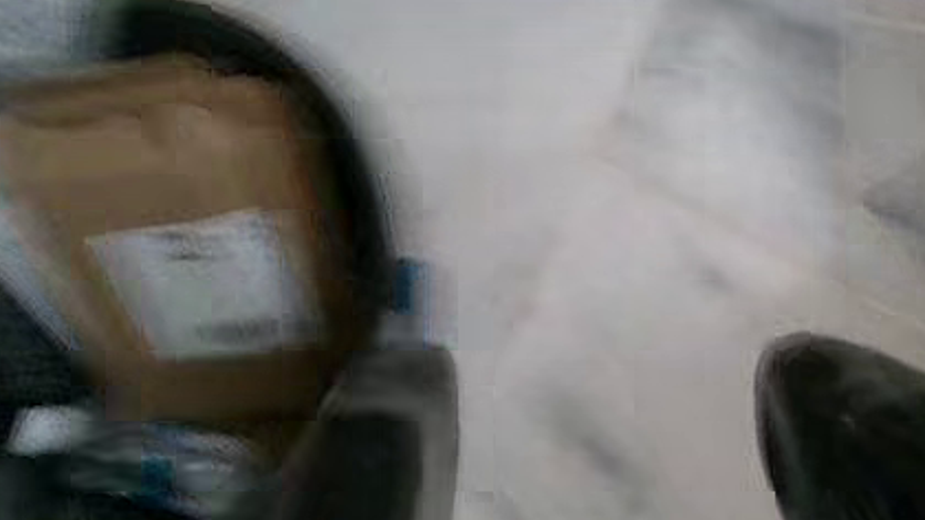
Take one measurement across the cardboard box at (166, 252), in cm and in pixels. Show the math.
True span: about 14.2 cm
Edges: (72, 278), (332, 209)
Span in the image = sqrt((332 - 72)^2 + (278 - 209)^2) = 269 px
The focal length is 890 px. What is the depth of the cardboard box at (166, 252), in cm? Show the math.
Depth = focal length * true span / span in the image = 890 * 14.2 / 269 = 47.0 cm
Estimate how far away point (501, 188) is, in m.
0.687
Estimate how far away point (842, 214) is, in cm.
68.9
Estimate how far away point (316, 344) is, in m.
0.518
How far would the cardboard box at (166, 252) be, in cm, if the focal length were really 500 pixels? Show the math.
Depth = focal length * true span / span in the image = 500 * 14.2 / 269 = 26.4 cm
